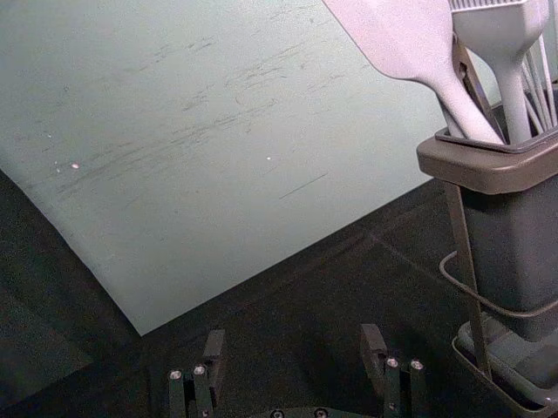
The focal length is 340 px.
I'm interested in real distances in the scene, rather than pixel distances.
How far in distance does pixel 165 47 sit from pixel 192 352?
1.645 ft

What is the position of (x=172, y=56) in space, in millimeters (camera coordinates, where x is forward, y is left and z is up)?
(602, 191, 261)

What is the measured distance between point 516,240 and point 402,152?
708 mm

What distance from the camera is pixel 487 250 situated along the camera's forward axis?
177mm

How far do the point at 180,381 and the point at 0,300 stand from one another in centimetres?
55.8

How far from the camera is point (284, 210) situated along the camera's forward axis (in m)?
0.770

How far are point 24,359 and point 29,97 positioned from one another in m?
0.422

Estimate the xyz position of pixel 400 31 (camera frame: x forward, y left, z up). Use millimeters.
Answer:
(142, -50, 72)

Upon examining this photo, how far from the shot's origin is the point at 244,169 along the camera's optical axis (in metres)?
0.709

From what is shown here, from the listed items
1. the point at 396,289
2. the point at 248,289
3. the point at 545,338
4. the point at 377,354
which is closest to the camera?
the point at 377,354

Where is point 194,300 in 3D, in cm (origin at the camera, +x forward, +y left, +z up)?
(76.1, 19.0, -21.4)

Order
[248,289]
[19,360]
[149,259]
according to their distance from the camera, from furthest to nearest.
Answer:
[149,259], [19,360], [248,289]

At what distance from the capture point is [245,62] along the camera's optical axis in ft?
2.121

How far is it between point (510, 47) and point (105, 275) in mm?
731

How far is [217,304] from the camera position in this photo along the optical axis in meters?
0.402

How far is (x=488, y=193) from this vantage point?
144 mm

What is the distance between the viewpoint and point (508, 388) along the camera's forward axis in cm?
21.9

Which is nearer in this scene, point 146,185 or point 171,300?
point 146,185

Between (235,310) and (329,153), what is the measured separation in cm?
47.3

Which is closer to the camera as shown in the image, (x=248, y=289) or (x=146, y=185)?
(x=248, y=289)

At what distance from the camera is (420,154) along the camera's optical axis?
179 mm

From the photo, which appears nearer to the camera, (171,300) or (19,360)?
(19,360)

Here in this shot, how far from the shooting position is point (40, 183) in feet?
1.957
